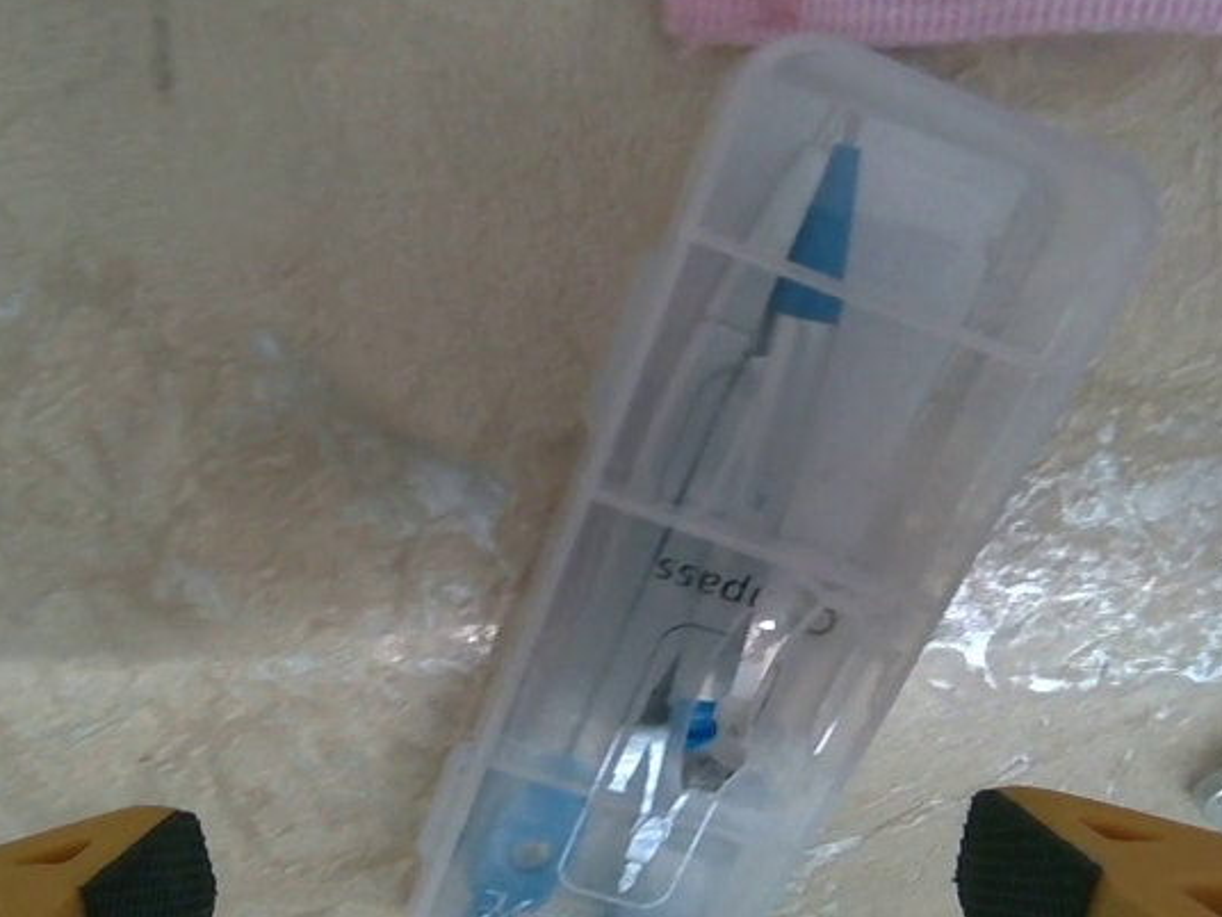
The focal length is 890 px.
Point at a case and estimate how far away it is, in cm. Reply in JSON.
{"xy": [785, 562], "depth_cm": 10.9}
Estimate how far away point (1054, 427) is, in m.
0.10
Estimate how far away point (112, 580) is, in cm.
11.2
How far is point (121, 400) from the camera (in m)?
0.10
